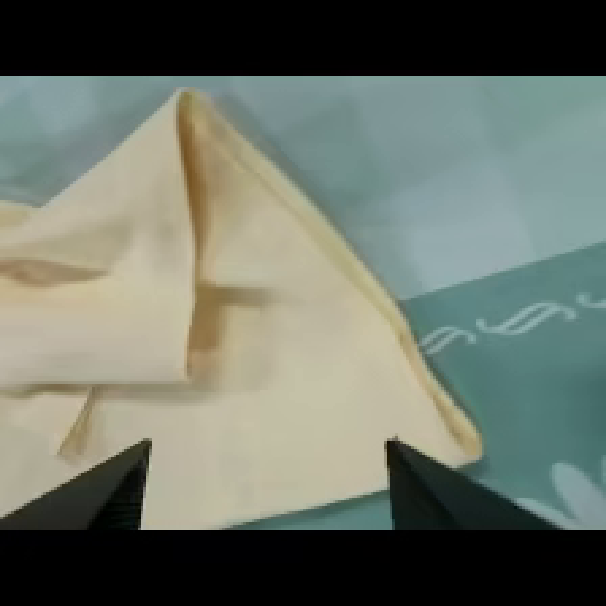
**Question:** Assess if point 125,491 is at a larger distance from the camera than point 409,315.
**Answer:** no

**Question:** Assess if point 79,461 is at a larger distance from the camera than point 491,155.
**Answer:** yes

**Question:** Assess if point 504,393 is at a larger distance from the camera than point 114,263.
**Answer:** no

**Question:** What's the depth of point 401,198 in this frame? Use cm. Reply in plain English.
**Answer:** Depth: 23.5 centimeters.

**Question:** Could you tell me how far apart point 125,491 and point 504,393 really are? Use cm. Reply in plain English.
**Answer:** I'd say 15.0 centimeters.

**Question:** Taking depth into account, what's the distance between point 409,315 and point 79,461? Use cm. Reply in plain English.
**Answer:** Around 24.7 centimeters.

